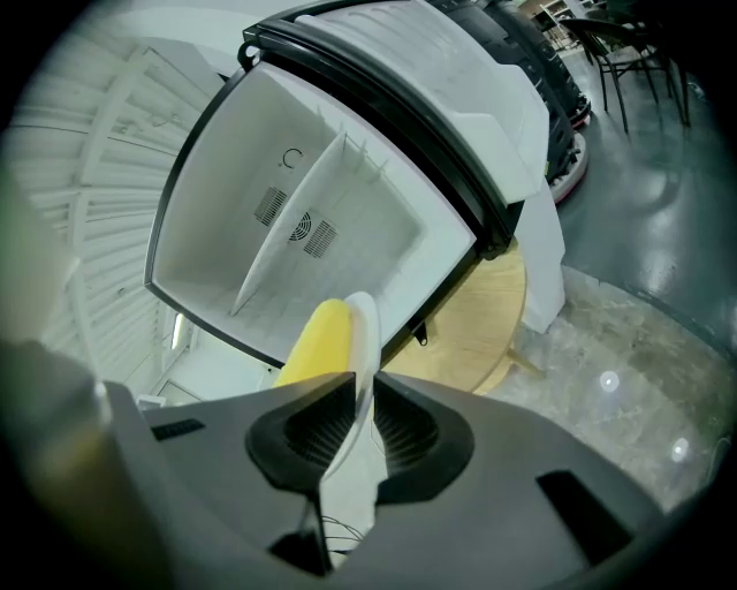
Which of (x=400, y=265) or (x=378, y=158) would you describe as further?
(x=400, y=265)

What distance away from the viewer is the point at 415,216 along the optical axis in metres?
0.35

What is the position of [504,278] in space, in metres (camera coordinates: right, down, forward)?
(0.212, -0.020, 0.228)

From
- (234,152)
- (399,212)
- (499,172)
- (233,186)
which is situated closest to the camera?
(499,172)

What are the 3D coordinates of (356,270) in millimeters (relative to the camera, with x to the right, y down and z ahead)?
(-30, -56, 460)

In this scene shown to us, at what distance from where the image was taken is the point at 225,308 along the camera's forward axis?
0.27 metres

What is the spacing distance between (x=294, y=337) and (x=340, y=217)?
0.967ft

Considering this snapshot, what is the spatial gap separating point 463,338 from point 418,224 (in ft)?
0.88

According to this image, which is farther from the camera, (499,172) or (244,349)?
(244,349)

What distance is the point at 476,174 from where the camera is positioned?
169 mm

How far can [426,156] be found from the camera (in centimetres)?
18.0

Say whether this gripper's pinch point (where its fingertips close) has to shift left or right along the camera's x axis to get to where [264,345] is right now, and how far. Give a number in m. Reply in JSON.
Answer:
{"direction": "left", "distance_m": 0.178}

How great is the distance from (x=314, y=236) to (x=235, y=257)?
21.4cm

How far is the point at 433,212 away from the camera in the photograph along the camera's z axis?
0.27 m

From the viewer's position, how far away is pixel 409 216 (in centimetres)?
37.3

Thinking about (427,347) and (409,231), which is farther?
(409,231)

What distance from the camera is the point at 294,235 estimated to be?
38.4 cm

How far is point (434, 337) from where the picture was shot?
286 mm

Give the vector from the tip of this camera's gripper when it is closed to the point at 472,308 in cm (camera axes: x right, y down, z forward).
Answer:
(17.5, -2.6, 14.7)

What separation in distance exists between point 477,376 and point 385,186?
0.35m

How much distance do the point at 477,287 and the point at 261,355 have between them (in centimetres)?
39.2

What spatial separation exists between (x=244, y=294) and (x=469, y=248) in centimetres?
39.4

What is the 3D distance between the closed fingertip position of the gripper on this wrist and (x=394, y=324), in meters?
0.21

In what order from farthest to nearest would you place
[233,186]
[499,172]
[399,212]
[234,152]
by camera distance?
[399,212]
[233,186]
[234,152]
[499,172]

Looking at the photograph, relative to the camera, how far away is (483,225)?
0.23 m

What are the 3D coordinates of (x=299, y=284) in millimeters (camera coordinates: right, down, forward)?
(-181, -19, 447)

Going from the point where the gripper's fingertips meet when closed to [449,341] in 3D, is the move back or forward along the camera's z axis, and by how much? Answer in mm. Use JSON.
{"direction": "forward", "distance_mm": 151}
